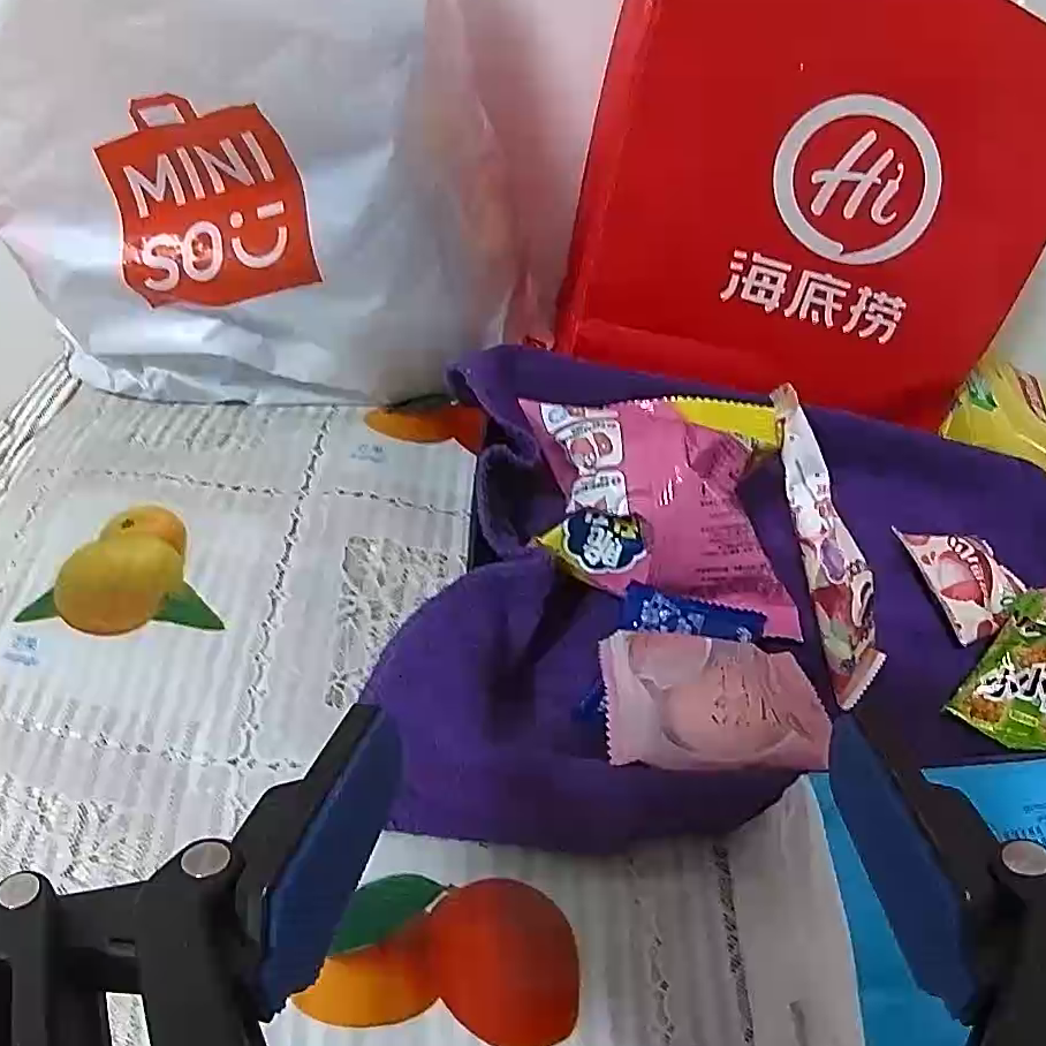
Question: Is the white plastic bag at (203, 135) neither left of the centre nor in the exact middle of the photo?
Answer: no

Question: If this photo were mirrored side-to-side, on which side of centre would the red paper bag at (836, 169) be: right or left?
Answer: left

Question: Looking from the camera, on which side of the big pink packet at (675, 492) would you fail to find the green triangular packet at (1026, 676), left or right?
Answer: left

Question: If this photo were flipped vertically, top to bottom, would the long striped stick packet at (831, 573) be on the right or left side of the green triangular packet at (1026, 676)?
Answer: left

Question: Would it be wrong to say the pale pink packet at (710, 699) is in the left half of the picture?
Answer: yes

